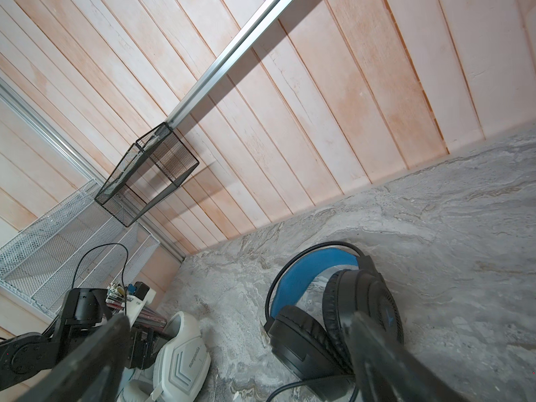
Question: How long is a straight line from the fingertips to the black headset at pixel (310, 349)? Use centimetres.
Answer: ~18.8 cm

